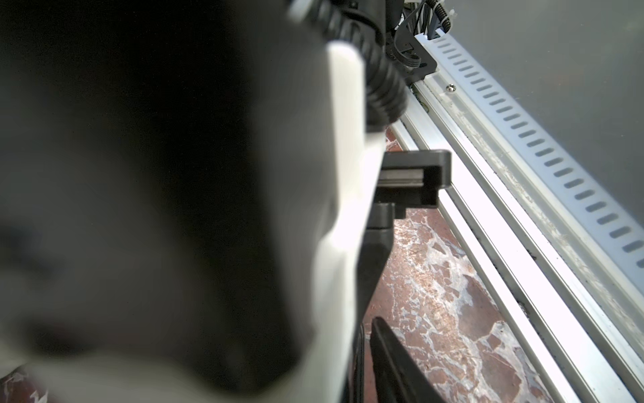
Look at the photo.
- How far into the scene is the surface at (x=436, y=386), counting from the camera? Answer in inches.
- 5.8 inches.
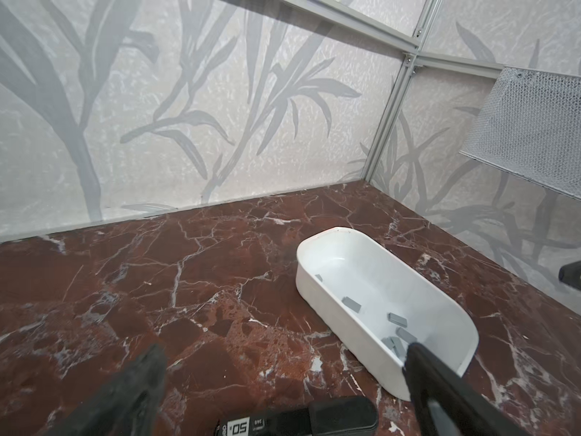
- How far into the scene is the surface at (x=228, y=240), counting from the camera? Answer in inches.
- 18.1 inches.
